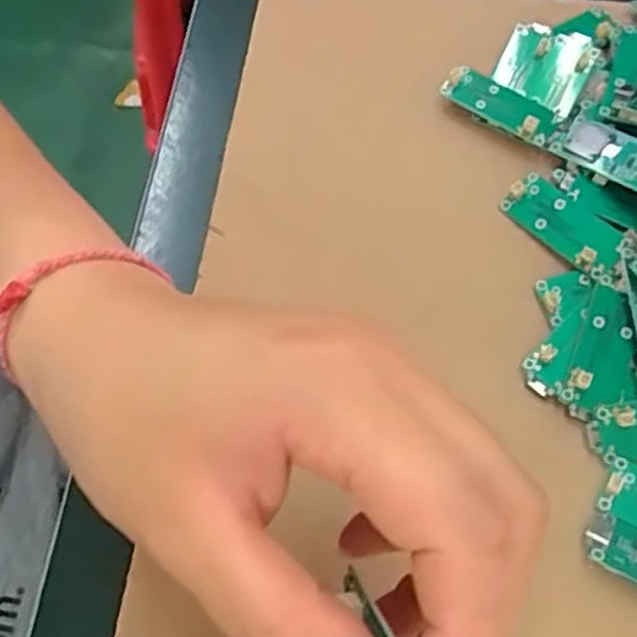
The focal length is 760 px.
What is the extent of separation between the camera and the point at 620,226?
10.88 inches

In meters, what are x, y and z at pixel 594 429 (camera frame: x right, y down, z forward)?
(0.091, 0.037, 0.248)

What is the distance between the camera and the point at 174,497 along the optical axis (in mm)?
143

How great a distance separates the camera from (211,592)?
140 millimetres

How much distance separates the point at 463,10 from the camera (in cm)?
33.4

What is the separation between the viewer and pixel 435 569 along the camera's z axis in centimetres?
12.8

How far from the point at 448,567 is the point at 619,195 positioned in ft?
0.652

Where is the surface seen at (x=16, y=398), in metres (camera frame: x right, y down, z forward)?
(-0.130, 0.035, 0.325)

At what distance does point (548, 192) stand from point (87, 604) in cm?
21.8

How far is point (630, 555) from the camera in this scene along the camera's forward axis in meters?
0.230

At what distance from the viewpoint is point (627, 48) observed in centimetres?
31.2

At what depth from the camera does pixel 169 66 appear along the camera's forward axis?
1018mm

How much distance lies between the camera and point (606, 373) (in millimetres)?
256

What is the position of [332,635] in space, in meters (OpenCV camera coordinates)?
(0.003, 0.058, 0.136)
